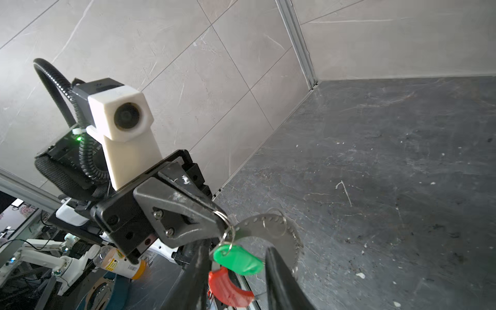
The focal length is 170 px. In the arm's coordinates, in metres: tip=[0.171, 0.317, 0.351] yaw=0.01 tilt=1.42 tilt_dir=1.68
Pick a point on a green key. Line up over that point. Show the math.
Green key: at (239, 259)
Going straight down, the gripper lands: below the picture
Offset right in the picture ≈ -0.015 m
Offset up in the picture ≈ 0.012 m
Picture right, in the arm's axes = (cos(yaw), sin(yaw)) = (cos(0.01), sin(0.01)) = (1.000, 0.010)
Picture up, in the arm's axes = (-sin(yaw), cos(yaw)) = (-0.010, 1.000)
Move = offset right × picture right + offset up × picture up = -0.015 × (1.000, 0.010) + 0.012 × (-0.010, 1.000) = (-0.015, 0.012) m
Target = tip + move = (0.171, 0.317) + (-0.015, 0.012) = (0.156, 0.329) m
Length of the move = √((-0.015)² + 0.012²) = 0.019 m
Lined up already (within 0.02 m)? 0.019 < 0.02, so yes
